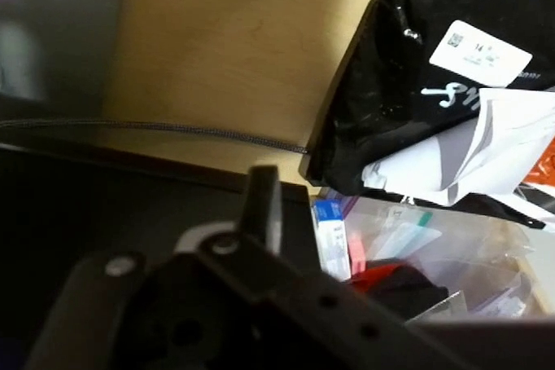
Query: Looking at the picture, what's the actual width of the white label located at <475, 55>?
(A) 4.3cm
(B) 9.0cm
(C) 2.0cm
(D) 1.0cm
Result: (A) 4.3cm
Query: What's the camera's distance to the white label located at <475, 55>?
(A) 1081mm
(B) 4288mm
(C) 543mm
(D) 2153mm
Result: (C) 543mm
